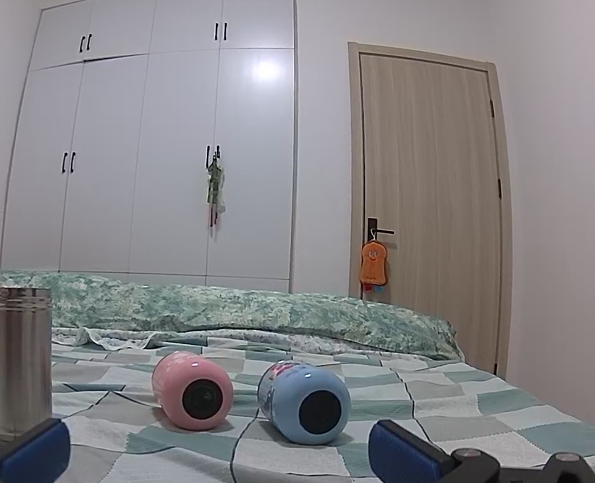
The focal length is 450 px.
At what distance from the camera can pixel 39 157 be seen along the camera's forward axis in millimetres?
2383

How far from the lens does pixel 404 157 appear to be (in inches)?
93.89

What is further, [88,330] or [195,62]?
[195,62]

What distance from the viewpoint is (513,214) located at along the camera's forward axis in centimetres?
235.4

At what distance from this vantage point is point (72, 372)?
0.660 meters

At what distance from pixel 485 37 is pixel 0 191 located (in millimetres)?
3074

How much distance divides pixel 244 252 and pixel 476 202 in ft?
4.142

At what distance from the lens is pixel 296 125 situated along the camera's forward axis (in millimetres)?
2404

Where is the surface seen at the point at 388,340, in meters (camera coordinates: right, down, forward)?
(0.229, 0.236, 1.106)

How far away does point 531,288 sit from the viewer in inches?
83.94

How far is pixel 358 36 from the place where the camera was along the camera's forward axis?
249.9 cm

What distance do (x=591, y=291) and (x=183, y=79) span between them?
2287 millimetres

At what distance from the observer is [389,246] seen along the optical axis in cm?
231.1

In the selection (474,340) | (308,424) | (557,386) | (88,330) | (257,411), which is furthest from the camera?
(474,340)

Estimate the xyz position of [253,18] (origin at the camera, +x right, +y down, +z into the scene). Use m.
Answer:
(-0.212, -1.336, 2.512)

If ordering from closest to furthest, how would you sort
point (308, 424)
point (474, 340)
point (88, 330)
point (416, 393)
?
point (308, 424)
point (416, 393)
point (88, 330)
point (474, 340)

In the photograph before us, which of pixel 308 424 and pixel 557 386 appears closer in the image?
pixel 308 424

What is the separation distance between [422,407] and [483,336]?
1902 mm

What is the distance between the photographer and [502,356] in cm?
223.9

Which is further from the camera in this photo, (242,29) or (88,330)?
(242,29)

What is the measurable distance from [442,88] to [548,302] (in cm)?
128.4

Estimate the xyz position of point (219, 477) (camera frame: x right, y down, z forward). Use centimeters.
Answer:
(-5.4, 17.1, 30.1)

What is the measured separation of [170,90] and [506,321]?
2.207m
